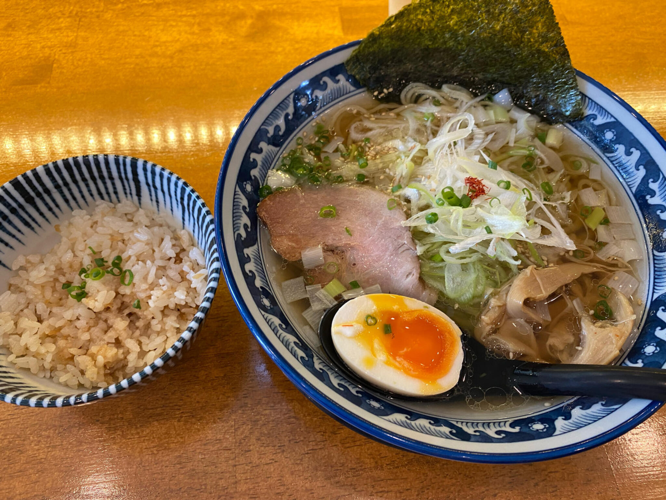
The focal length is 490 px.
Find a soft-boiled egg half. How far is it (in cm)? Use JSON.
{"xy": [399, 344], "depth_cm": 19.0}
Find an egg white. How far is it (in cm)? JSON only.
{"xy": [379, 363], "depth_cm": 18.5}
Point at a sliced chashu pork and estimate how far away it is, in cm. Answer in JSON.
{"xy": [342, 247], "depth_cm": 23.2}
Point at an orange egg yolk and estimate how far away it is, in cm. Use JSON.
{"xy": [411, 339], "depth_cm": 19.2}
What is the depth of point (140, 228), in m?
0.214
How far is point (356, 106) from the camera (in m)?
0.266
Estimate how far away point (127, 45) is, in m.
0.306
